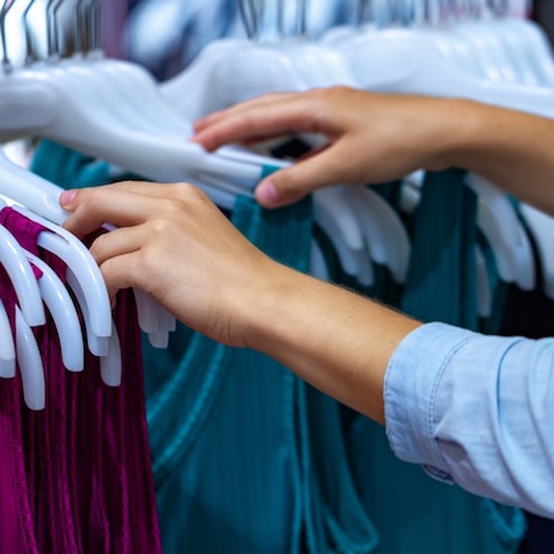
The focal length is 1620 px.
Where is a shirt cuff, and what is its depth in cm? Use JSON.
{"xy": [419, 393], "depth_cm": 109.3}
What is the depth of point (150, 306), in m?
1.153
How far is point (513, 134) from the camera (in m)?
1.419
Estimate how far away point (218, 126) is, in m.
1.409
